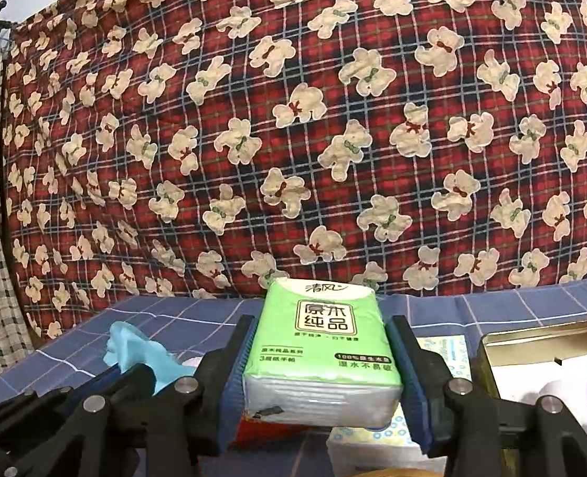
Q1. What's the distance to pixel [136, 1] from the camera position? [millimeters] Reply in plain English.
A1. I'd say 439 mm.

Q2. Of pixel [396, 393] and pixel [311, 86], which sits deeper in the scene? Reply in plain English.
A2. Pixel [311, 86], I'd say.

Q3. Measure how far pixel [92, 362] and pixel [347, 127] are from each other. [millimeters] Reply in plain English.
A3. Roughly 471 mm.

